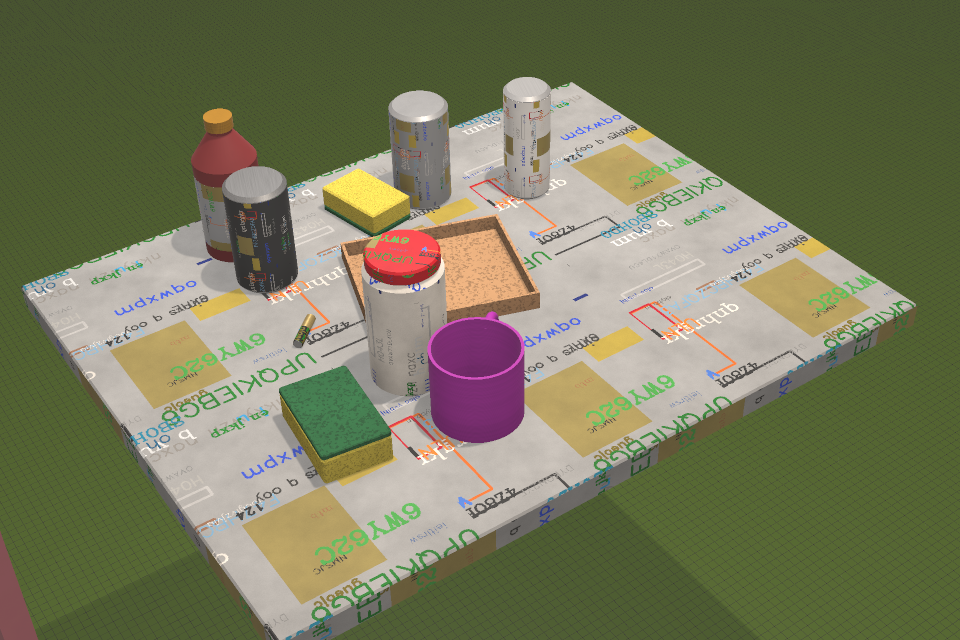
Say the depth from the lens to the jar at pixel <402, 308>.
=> 4.1ft.
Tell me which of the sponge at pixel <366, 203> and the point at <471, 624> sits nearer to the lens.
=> The sponge at pixel <366, 203>.
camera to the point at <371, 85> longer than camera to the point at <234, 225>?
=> Yes.
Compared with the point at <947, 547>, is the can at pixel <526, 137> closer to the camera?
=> Yes.
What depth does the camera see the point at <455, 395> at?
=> 4.1ft.
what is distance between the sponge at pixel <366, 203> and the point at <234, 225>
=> 0.6ft.
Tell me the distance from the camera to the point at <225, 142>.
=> 4.7ft.
